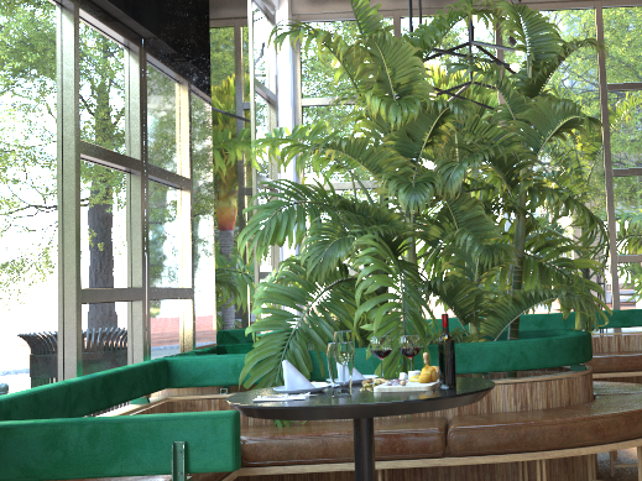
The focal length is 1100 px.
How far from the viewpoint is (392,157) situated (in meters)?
6.52

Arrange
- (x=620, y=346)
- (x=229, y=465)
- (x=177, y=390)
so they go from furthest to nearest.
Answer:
(x=620, y=346) → (x=177, y=390) → (x=229, y=465)

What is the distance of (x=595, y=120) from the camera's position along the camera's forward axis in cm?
616

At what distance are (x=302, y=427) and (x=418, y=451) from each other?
67 centimetres

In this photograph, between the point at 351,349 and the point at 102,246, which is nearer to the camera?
the point at 351,349

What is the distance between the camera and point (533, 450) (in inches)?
213

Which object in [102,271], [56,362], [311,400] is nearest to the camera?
[311,400]

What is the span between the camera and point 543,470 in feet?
17.9

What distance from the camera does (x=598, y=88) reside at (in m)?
10.1

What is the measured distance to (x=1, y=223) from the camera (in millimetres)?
4666

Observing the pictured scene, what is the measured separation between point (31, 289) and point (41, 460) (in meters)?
1.79

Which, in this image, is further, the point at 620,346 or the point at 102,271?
the point at 620,346

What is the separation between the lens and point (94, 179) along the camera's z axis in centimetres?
572

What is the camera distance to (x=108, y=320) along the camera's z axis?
586 centimetres

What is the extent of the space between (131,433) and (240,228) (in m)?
3.73

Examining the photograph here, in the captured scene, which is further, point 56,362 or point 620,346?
point 620,346

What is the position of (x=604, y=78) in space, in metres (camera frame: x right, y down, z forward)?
(2.66, -1.52, 10.05)

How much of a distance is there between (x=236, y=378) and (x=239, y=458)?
288 centimetres

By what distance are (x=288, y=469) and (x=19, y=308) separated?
155cm

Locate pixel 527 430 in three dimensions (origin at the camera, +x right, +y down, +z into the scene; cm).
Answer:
(102, 94, 540)

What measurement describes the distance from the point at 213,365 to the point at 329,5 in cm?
525

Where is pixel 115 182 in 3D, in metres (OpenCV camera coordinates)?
(-1.07, -0.32, 6.02)

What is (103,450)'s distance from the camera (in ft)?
10.6
